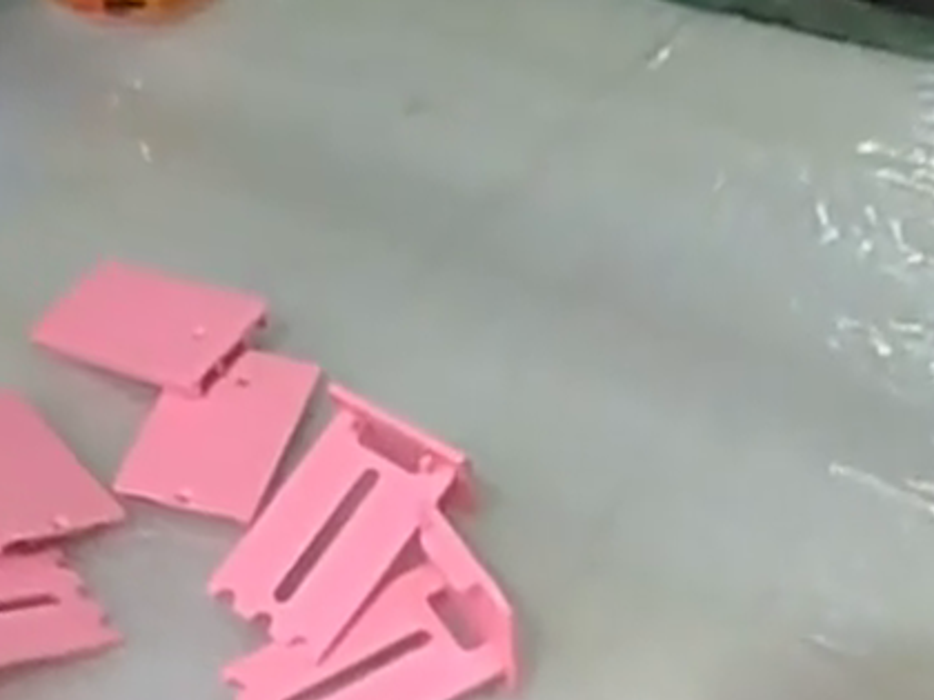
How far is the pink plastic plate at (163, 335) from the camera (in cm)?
44.4
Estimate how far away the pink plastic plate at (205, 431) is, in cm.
42.5
